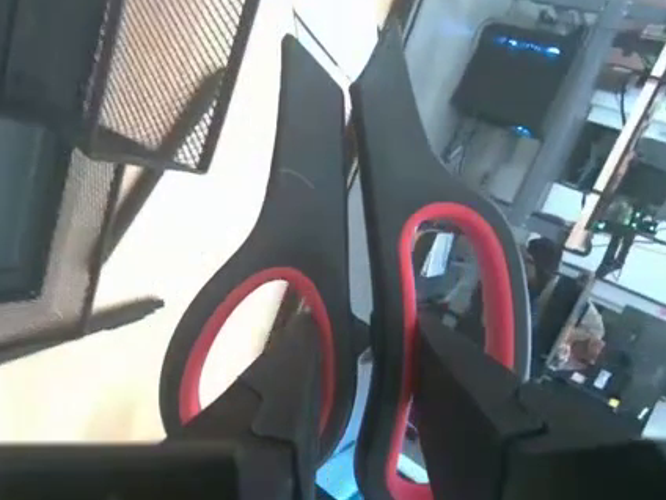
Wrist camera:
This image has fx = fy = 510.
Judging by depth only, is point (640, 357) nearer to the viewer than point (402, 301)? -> No
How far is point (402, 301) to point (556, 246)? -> 9.5 feet
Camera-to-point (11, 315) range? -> 0.9 feet
